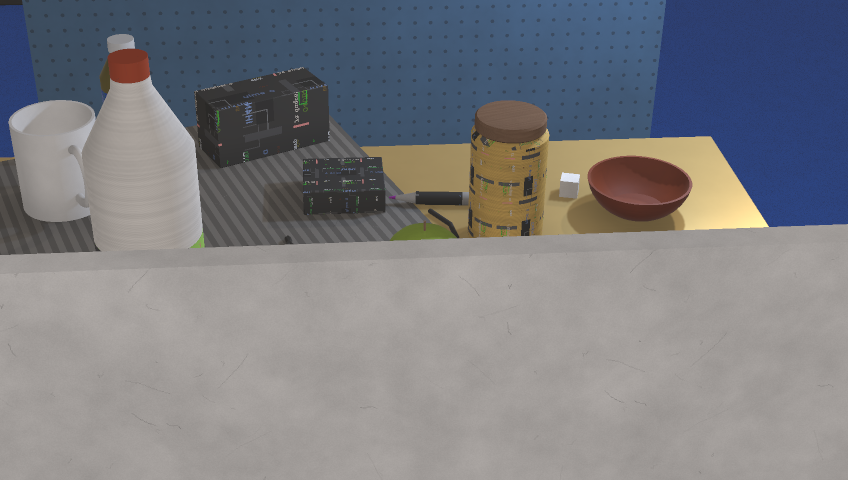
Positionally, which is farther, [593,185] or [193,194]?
[593,185]

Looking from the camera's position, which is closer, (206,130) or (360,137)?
(206,130)

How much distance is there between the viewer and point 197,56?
1733 mm

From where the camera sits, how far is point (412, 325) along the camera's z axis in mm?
729

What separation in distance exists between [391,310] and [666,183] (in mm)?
741

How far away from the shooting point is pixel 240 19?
171.0 cm

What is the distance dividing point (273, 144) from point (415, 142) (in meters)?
0.396

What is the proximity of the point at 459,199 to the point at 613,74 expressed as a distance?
1.732ft

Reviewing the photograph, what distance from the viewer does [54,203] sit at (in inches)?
52.38

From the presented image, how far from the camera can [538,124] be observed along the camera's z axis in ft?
4.051

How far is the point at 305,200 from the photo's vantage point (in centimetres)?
135.2

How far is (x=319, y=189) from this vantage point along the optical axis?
4.437 feet

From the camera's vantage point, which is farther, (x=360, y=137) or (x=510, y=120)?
(x=360, y=137)

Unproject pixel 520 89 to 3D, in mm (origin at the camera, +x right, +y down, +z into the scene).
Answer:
(140, -218, 1804)

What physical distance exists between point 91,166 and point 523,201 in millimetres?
470

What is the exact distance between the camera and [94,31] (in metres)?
1.700

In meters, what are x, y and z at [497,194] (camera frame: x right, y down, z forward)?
(0.074, -0.046, 1.258)
